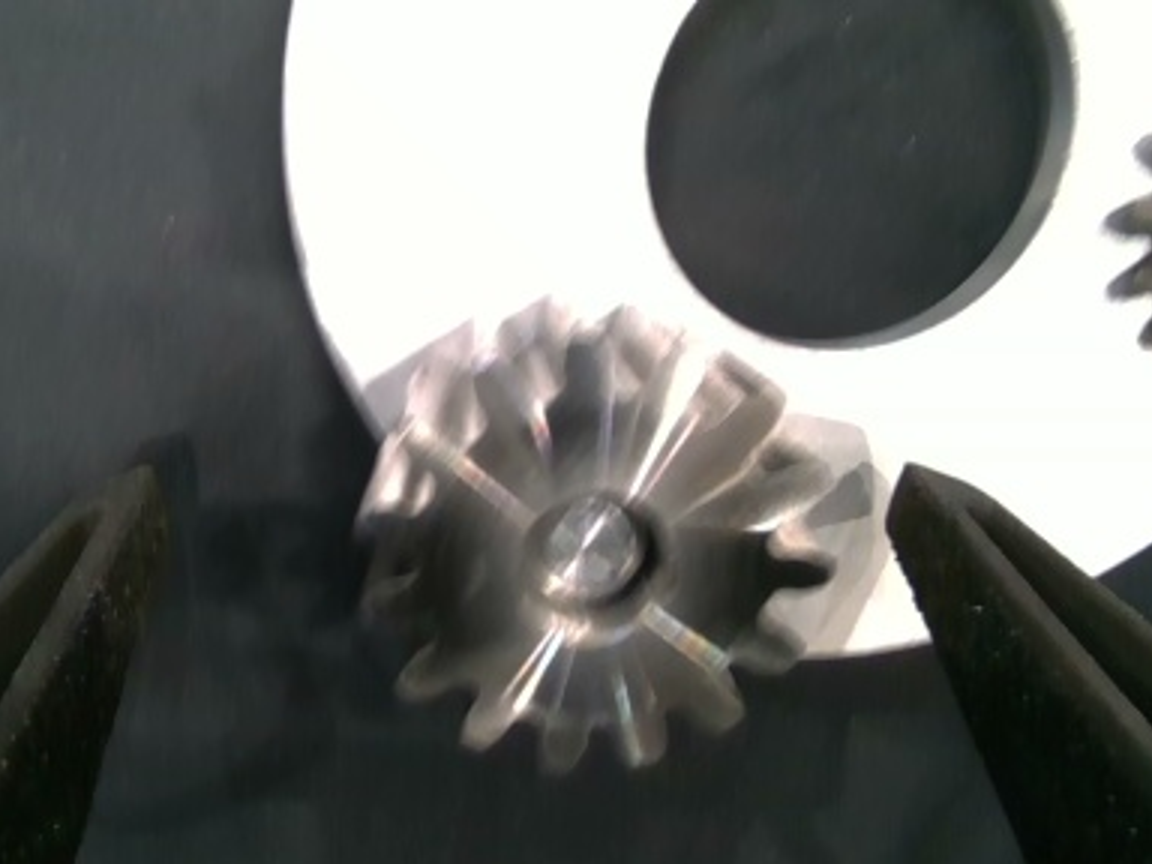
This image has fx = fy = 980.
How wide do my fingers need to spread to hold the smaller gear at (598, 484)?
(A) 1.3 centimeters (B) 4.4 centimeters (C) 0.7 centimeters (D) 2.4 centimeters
(B) 4.4 centimeters
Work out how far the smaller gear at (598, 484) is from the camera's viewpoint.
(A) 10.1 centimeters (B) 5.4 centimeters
(A) 10.1 centimeters
